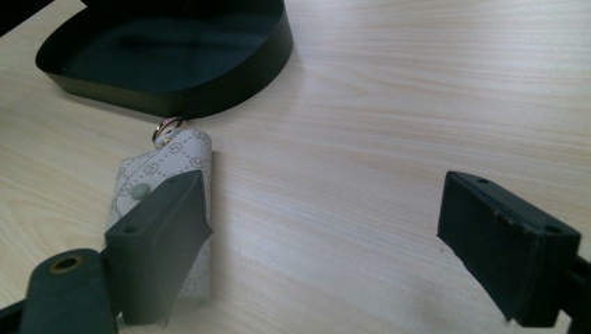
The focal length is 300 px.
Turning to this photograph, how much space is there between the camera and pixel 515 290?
0.07 meters

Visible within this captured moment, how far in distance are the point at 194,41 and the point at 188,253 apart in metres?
0.28

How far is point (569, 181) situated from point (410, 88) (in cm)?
10.0

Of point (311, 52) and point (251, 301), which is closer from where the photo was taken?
point (251, 301)

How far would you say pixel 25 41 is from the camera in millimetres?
440

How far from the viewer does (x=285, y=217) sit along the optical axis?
6.70 inches

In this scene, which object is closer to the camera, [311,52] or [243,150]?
[243,150]

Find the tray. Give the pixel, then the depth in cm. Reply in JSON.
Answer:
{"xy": [208, 84], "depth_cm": 21.4}

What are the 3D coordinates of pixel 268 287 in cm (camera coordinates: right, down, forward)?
(-1.3, 6.0, 15.0)

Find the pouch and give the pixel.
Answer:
(154, 183)

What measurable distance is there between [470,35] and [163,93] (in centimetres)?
22.7

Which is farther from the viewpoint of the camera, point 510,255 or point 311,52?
point 311,52

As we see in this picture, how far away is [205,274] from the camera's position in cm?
14.4

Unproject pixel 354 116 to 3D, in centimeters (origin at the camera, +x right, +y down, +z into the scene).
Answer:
(3.9, -3.3, 20.0)

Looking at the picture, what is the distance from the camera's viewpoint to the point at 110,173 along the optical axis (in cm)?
22.6

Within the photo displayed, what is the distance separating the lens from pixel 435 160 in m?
0.17

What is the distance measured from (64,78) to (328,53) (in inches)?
9.64

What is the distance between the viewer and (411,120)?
0.614 ft

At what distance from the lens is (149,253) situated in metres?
0.07
